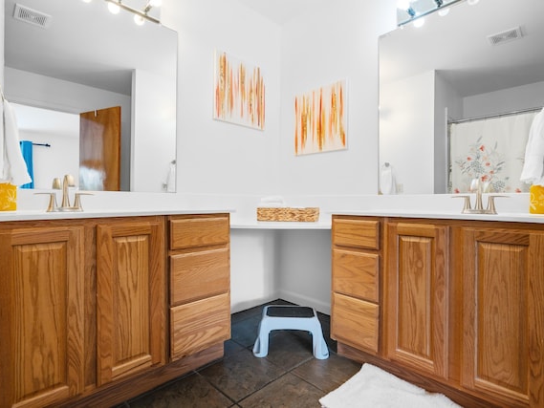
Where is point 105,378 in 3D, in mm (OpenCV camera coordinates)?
(-737, 775, 1315)

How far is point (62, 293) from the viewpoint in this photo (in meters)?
1.20

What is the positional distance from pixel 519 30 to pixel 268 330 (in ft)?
7.33

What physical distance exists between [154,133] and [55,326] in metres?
1.30

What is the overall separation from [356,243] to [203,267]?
2.91ft

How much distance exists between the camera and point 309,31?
267 centimetres

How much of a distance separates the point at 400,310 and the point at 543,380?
1.85 ft

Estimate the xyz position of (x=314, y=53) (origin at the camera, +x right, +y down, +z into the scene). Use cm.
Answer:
(37, -132, 263)

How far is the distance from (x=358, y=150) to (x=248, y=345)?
1644 millimetres

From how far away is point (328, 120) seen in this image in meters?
2.53

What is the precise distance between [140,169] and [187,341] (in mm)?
1128

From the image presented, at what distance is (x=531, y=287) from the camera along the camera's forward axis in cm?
118

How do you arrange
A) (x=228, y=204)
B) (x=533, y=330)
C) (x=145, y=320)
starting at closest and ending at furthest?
(x=533, y=330) < (x=145, y=320) < (x=228, y=204)

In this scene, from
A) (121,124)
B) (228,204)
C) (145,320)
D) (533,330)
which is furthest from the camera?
(228,204)

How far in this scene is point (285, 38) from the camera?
2855 mm

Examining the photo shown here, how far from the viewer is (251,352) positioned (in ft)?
6.26

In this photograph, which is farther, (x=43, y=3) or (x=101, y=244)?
(x=43, y=3)

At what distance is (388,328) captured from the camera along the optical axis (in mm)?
1600

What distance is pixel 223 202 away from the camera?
8.01 feet

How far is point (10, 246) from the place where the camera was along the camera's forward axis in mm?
1080

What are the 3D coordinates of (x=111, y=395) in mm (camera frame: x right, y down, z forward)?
(-750, 892, 1385)

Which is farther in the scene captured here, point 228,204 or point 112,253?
point 228,204

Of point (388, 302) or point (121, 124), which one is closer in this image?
point (388, 302)
